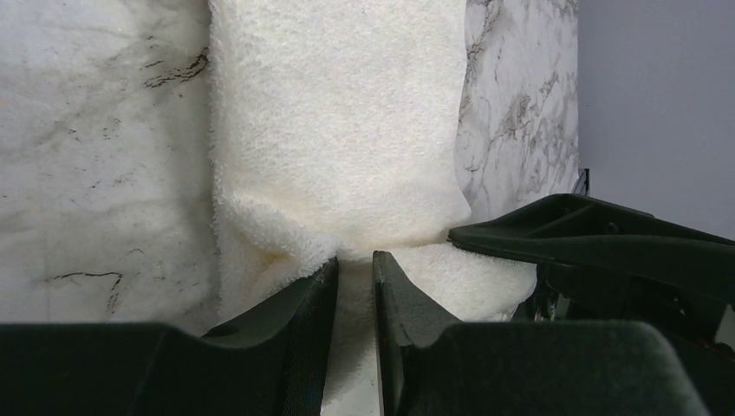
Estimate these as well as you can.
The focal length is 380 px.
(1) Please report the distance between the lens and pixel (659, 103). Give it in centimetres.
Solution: about 60.0 cm
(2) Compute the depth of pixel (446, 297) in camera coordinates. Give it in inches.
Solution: about 6.9 in
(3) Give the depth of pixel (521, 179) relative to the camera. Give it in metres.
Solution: about 0.391 m
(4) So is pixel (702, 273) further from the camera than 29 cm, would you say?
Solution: no
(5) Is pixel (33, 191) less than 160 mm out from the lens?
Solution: yes
